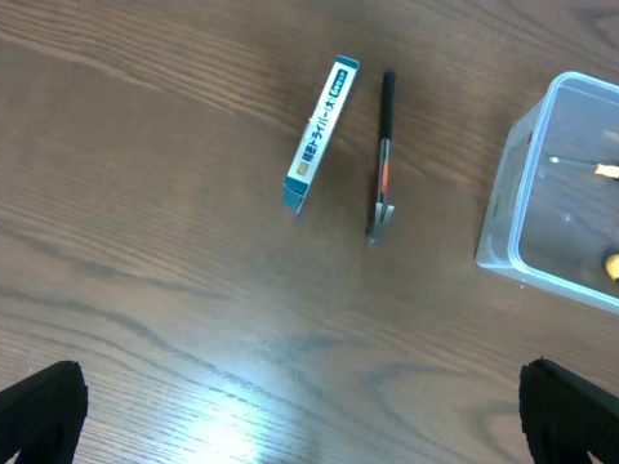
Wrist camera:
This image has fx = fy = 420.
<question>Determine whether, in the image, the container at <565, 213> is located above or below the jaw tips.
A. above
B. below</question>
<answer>A. above</answer>
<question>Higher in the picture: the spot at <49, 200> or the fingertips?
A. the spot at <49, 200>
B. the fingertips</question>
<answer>A. the spot at <49, 200></answer>
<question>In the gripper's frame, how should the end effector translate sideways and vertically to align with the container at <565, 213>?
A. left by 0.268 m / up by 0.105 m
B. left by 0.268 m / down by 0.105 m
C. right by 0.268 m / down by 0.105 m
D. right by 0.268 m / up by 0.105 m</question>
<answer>C. right by 0.268 m / down by 0.105 m</answer>
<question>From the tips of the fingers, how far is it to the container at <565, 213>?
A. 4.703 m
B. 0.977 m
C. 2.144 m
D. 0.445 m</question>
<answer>D. 0.445 m</answer>
